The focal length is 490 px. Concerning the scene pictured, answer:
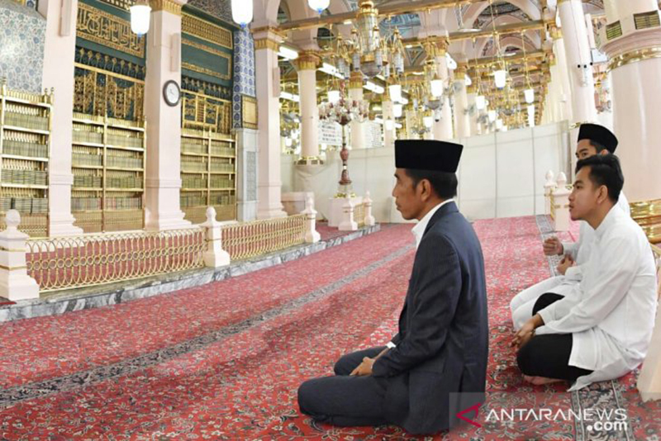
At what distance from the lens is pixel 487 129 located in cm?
2244

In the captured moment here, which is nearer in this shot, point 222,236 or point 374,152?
point 222,236

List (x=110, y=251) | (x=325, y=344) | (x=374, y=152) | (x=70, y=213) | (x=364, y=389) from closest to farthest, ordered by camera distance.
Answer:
(x=364, y=389), (x=325, y=344), (x=110, y=251), (x=70, y=213), (x=374, y=152)

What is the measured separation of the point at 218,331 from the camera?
3.40 meters

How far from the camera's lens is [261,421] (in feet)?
6.32

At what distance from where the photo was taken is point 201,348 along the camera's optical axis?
3010 mm

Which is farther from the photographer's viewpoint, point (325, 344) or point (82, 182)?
point (82, 182)

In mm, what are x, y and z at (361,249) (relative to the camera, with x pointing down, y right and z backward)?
(464, 490, -7695)

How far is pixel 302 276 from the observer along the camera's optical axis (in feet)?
18.2

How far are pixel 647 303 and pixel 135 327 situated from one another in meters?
3.14

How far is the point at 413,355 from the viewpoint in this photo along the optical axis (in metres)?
1.43

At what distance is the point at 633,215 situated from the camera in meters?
3.10

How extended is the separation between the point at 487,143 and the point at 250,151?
5446mm

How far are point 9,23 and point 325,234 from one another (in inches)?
224

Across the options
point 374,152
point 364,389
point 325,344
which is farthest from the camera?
point 374,152

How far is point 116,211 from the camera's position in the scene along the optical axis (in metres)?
7.95

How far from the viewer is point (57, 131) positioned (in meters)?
6.59

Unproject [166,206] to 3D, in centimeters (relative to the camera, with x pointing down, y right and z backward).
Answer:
(-25, -280, -830)

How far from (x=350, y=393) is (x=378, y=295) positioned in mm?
2808

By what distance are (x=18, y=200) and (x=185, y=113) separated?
4036 millimetres

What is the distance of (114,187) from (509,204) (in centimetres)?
823

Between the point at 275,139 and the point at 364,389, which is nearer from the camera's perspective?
the point at 364,389

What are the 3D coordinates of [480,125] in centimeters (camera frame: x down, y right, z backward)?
(-415, 658, -2134)
